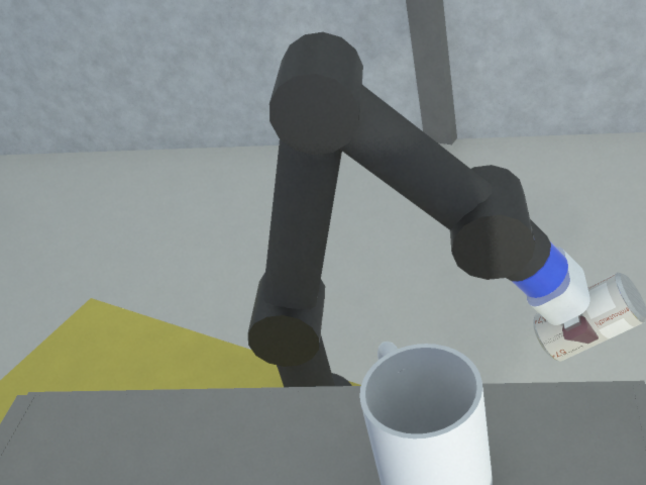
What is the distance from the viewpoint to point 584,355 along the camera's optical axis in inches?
83.12

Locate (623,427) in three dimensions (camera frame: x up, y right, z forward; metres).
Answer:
(-0.118, 0.191, 0.483)

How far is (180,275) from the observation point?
9.075 feet

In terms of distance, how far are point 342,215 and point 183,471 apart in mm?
2351

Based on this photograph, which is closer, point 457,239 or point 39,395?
point 39,395

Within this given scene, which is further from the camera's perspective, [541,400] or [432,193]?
[432,193]

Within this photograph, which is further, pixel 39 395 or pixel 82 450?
pixel 39 395

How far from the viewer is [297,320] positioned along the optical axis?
35.68 inches

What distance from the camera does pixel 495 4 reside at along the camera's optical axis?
274.2 centimetres

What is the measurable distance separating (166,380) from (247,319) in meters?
1.304

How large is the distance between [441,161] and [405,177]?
4.2 cm

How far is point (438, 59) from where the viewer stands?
2.880m

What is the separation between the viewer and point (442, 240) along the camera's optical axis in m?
2.628

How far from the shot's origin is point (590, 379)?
2.042 m

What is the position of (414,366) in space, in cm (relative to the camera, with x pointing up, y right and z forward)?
(-7.2, 5.3, 45.1)

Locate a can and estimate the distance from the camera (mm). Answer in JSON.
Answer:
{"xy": [602, 314], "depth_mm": 889}

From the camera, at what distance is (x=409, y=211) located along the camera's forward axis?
9.181 feet

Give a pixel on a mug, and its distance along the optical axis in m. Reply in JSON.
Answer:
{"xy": [426, 405], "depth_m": 0.472}

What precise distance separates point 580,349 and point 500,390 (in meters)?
0.440
